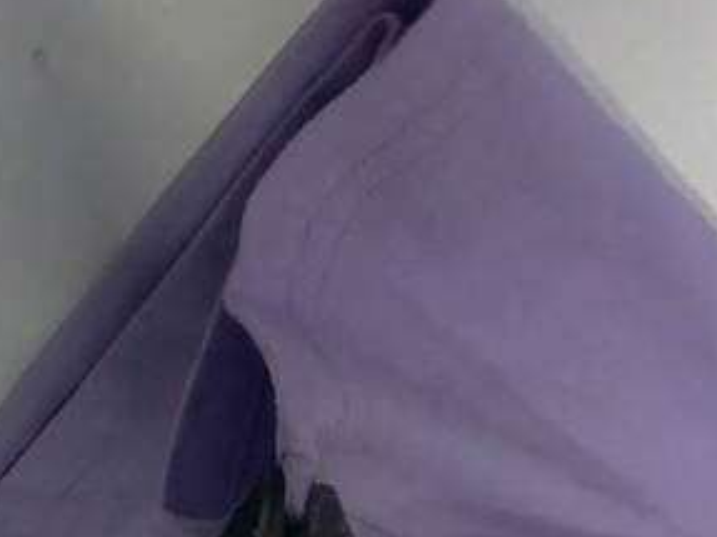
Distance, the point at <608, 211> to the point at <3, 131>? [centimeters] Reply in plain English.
Close to 11.9 centimeters.

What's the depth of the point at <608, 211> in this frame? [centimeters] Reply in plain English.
About 20.6 centimeters.

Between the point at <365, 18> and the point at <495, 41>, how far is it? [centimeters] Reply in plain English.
I'd say 2.4 centimeters.

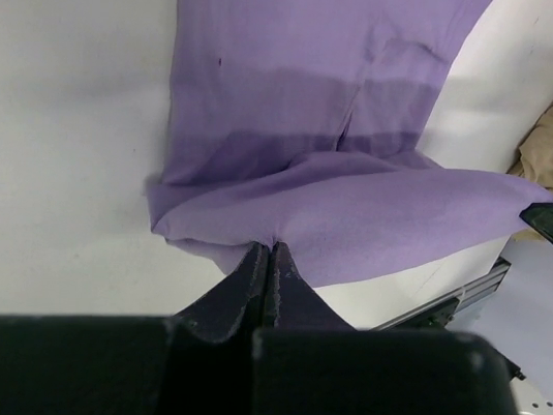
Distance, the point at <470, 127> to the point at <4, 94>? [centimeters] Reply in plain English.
Close to 40.0 centimeters.

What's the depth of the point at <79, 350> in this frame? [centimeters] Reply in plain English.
About 3.3 centimeters.

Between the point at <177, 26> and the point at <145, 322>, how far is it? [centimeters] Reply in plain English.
I'd say 18.9 centimeters.

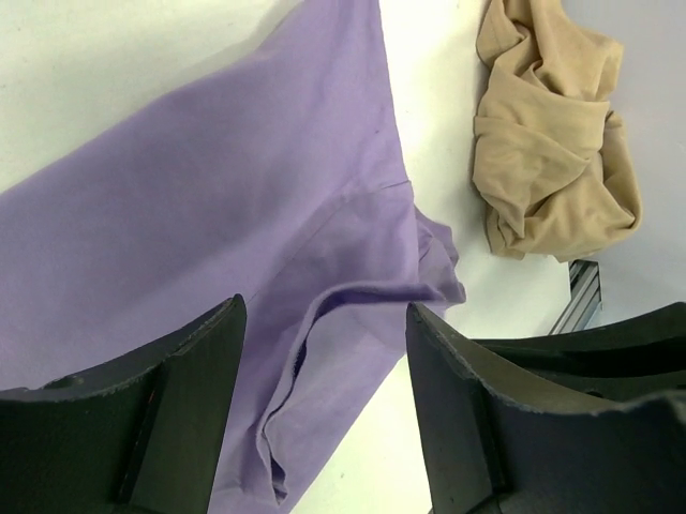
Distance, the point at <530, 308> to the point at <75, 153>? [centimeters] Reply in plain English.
Close to 45.9 centimeters.

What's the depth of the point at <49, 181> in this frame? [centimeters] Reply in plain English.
About 15.9 centimeters.

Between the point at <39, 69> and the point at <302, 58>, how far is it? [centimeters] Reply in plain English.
I'd say 11.0 centimeters.

